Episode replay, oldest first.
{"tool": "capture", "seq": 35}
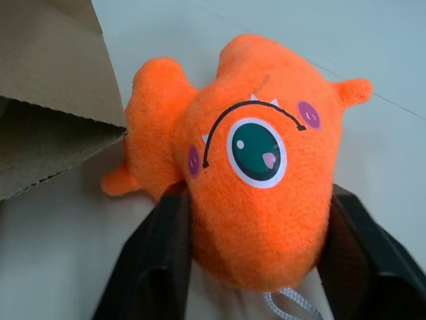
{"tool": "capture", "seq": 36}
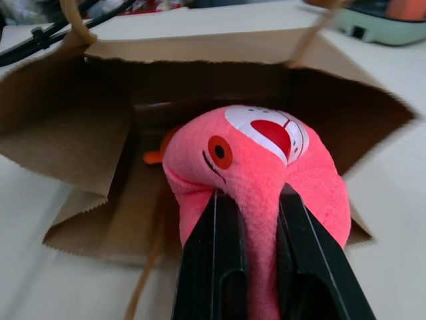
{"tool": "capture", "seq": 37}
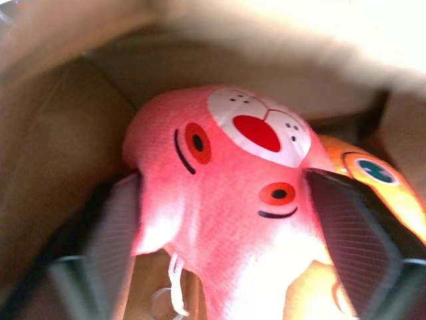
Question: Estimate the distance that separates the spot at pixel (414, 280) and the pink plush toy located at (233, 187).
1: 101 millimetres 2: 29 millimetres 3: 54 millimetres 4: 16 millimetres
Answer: 3: 54 millimetres

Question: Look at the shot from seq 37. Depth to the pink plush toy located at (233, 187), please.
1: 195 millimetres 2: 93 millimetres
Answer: 2: 93 millimetres

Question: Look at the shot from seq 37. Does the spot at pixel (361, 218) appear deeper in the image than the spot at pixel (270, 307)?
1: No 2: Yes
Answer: 1: No

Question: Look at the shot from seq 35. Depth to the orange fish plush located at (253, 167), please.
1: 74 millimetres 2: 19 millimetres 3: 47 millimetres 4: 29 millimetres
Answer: 1: 74 millimetres

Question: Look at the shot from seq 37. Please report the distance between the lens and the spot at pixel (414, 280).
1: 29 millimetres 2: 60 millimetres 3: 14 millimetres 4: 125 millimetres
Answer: 2: 60 millimetres

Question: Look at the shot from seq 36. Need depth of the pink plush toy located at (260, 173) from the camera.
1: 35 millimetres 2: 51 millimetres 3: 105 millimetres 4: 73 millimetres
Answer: 4: 73 millimetres

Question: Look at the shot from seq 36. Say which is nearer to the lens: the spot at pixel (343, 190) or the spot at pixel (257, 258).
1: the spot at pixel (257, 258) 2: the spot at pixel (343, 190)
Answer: 1: the spot at pixel (257, 258)

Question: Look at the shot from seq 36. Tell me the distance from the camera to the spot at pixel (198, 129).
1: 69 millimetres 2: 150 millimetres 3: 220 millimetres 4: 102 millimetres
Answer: 4: 102 millimetres

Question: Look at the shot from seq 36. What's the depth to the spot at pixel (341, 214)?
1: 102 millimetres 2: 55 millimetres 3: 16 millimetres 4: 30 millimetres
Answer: 1: 102 millimetres

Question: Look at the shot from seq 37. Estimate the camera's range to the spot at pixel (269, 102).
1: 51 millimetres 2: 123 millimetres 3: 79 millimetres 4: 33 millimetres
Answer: 2: 123 millimetres

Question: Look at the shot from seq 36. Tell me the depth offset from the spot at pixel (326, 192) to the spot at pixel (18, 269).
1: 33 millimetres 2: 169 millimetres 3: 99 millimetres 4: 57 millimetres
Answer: 4: 57 millimetres

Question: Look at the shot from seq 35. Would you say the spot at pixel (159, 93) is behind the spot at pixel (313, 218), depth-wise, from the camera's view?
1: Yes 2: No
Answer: 1: Yes

